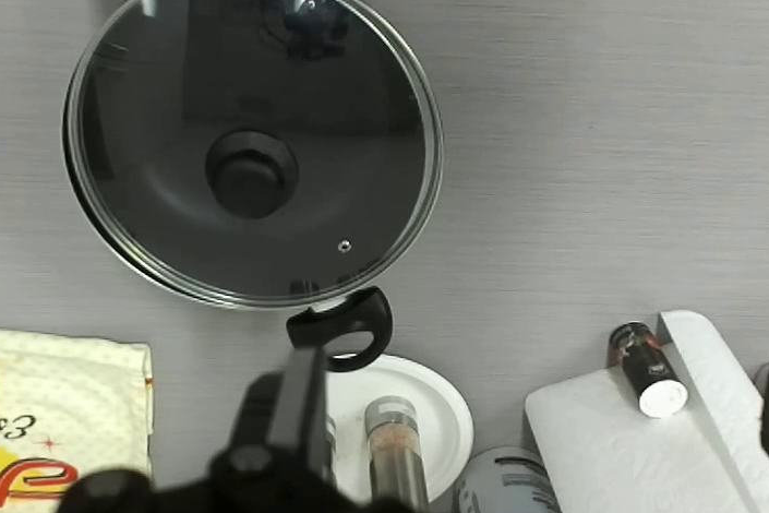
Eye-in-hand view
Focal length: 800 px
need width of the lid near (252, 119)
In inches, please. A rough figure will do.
~9 in
